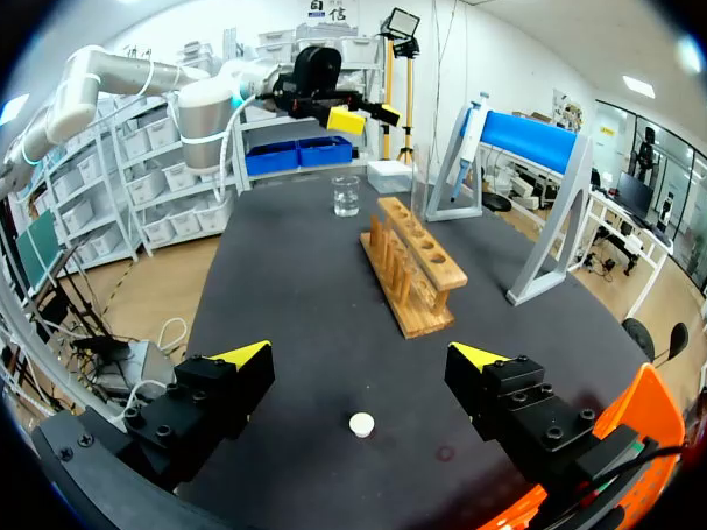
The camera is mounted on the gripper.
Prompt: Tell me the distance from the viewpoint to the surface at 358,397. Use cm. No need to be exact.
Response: 23 cm.

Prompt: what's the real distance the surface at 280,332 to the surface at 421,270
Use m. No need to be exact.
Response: 0.23 m.

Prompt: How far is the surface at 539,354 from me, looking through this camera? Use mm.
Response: 242 mm.

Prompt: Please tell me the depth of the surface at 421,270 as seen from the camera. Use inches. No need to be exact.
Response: 15 in.

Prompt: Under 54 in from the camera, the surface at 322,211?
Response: Yes.

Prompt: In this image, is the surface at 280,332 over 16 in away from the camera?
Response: No.

